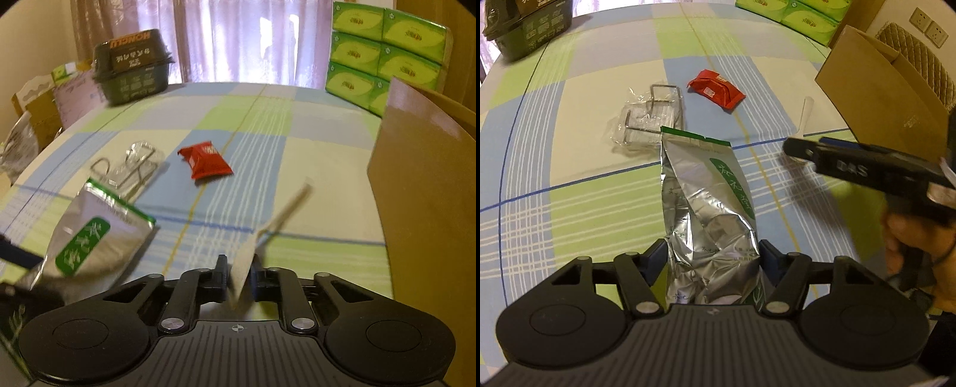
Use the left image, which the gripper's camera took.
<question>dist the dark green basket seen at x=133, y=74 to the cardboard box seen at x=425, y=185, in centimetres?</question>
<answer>approximately 55.1 centimetres</answer>
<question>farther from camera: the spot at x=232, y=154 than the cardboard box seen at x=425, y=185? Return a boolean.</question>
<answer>true</answer>
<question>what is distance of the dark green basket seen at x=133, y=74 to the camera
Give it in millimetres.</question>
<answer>approximately 405 millimetres</answer>
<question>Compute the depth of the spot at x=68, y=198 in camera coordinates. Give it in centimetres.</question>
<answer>approximately 23.1 centimetres</answer>
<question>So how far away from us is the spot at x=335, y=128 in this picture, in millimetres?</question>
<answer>approximately 325 millimetres</answer>
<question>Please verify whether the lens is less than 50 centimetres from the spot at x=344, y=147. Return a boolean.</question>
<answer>true</answer>
